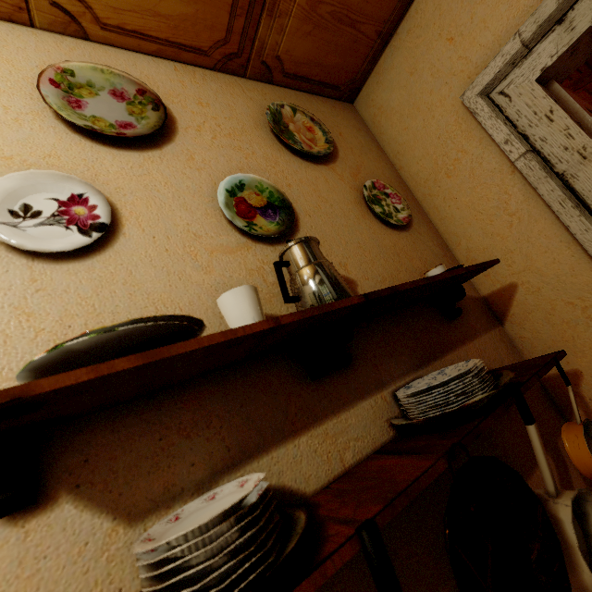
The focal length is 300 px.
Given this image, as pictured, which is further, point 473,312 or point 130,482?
point 473,312

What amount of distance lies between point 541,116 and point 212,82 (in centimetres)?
143

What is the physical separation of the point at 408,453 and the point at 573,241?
1149 mm

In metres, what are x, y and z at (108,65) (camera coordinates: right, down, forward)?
(-0.73, -0.90, 1.15)

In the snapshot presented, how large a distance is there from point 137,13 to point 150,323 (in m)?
1.38

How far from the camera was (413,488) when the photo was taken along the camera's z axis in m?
0.56

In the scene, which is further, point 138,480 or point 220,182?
point 220,182

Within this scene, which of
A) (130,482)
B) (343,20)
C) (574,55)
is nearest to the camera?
(130,482)

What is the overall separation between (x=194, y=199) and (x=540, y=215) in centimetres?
143

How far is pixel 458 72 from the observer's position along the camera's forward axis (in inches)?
56.2

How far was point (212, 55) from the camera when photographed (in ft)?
4.53

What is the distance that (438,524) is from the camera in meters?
0.85

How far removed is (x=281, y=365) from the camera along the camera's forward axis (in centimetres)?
87

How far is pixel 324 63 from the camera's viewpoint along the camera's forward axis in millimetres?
1639

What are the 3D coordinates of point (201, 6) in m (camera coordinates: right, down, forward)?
(-0.39, -1.18, 1.21)

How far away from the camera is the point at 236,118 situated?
1.34 m

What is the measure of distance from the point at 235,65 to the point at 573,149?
1523 mm

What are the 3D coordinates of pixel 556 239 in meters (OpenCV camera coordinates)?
(1.10, -0.24, 1.25)

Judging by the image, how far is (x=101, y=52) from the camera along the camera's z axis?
1166mm

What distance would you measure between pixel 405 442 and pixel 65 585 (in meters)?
0.78

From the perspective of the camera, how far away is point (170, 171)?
1036 mm

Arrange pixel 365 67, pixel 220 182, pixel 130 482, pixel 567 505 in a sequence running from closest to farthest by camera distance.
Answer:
pixel 130 482
pixel 567 505
pixel 220 182
pixel 365 67

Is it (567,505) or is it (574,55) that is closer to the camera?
(567,505)
